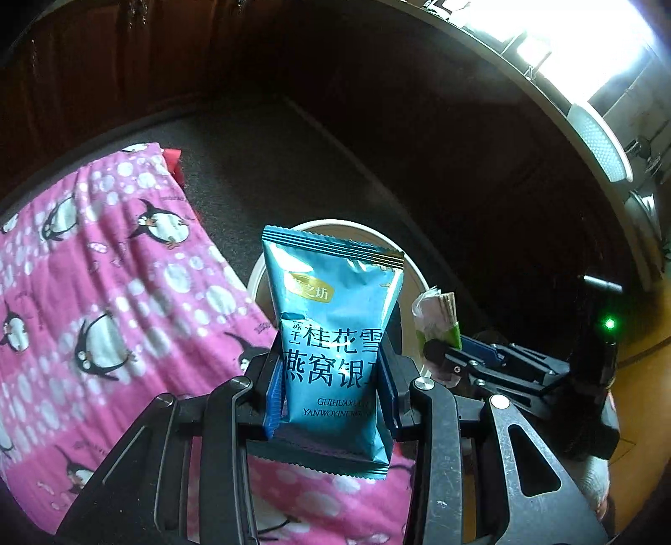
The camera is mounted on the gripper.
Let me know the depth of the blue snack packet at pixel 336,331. roughly 3.8 in
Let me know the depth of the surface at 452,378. roughly 6.7 in
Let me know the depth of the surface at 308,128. roughly 46.0 in
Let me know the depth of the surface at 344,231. roughly 14.3 in
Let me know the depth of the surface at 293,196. roughly 37.1 in
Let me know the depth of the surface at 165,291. roughly 6.1 in
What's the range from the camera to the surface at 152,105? roughly 28.8 in
